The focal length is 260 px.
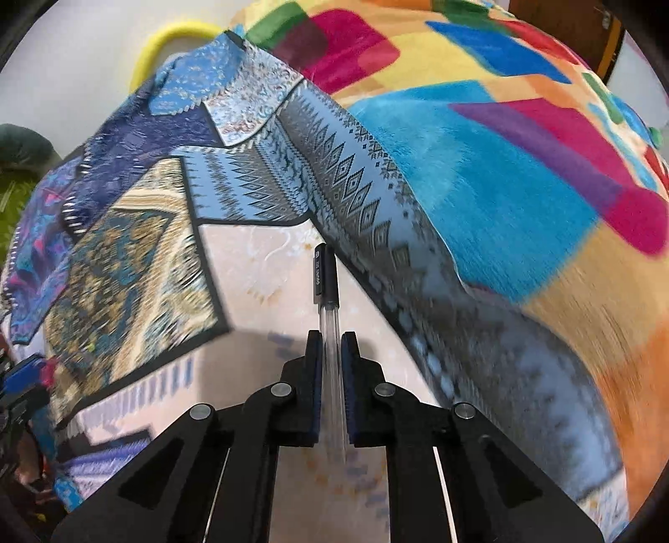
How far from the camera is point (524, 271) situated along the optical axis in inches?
3.97

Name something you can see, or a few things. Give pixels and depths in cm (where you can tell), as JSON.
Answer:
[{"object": "patchwork-patterned bedspread", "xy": [126, 251], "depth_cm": 16.8}, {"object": "multicoloured plush blanket", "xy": [502, 167], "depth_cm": 10.8}, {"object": "black-capped ballpoint pen", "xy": [325, 276]}]

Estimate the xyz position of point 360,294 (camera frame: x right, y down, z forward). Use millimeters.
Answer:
(21, 11, 158)

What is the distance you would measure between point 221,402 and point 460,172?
18.2 cm

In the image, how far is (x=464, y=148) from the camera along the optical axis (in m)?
0.126

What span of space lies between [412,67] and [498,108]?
102 millimetres

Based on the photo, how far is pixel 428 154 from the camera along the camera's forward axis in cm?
13.9

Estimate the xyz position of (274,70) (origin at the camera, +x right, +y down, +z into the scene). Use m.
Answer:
(-0.069, -0.279, 0.262)

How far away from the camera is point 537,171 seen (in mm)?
95

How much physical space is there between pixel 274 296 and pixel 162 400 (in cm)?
9.4

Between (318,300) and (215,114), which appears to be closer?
(318,300)

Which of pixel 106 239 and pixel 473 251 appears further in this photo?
pixel 106 239

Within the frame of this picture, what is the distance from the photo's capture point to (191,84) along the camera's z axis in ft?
0.938

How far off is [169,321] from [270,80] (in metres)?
0.319

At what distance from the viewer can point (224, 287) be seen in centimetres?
14.3

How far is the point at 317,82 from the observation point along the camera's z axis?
0.231 m

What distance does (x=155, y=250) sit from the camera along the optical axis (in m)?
0.161

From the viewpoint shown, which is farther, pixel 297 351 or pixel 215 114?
pixel 215 114
